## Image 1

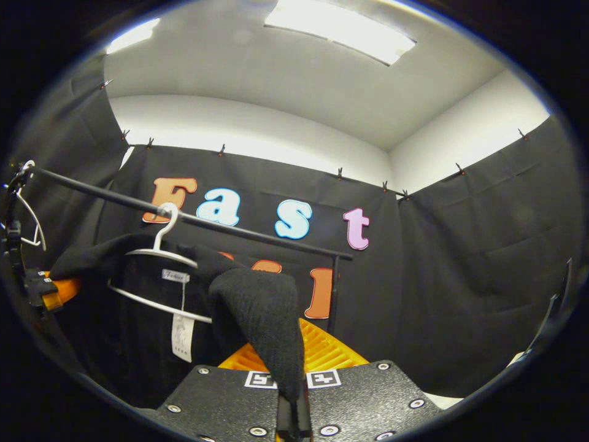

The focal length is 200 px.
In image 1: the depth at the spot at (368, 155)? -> roughly 247 centimeters
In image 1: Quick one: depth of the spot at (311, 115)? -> roughly 232 centimeters
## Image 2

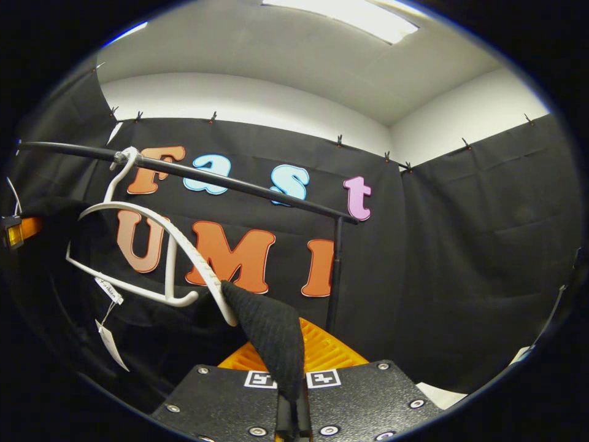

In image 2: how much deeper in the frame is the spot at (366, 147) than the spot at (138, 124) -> roughly 120 centimeters
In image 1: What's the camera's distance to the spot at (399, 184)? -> roughly 233 centimeters
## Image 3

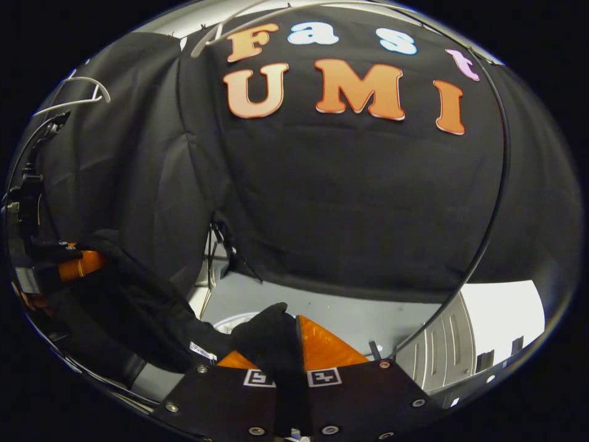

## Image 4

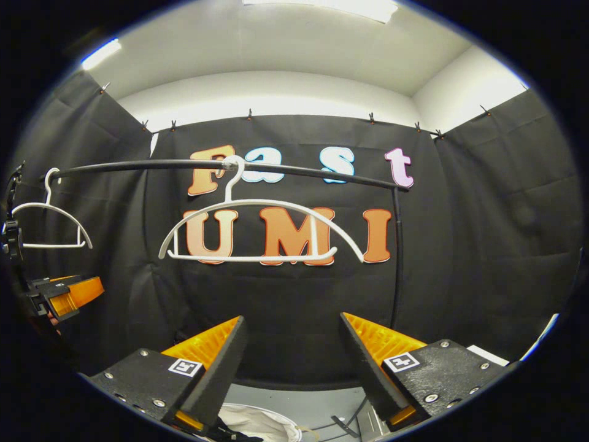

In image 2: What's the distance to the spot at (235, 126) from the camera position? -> roughly 104 centimeters
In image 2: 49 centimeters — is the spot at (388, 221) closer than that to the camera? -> nope
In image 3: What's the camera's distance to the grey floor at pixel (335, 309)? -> roughly 89 centimeters
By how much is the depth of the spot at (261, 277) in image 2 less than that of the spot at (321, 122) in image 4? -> 32 centimeters
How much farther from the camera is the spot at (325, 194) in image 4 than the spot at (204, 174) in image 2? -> 76 centimeters
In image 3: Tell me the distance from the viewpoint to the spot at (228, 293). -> roughly 92 centimeters
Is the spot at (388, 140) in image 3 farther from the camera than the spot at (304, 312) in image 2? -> nope
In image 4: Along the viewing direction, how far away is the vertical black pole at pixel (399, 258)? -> roughly 44 centimeters
